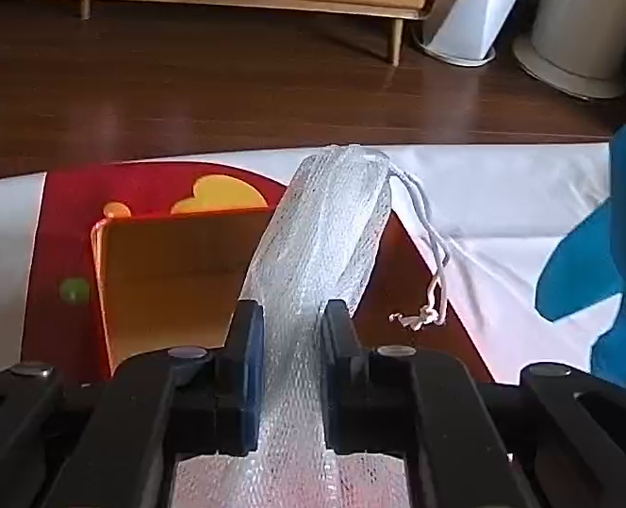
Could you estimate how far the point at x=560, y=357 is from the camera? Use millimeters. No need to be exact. Close to 434 millimetres.
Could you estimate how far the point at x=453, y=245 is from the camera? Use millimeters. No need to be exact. Close to 496 millimetres.
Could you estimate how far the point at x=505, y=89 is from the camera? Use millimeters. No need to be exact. Close to 1762 millimetres.
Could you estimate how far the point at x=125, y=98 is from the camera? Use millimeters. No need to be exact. Close to 1418 millimetres.
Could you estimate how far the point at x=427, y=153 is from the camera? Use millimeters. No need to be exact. Close to 575 millimetres.
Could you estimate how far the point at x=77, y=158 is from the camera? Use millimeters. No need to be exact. Close to 1261 millimetres.
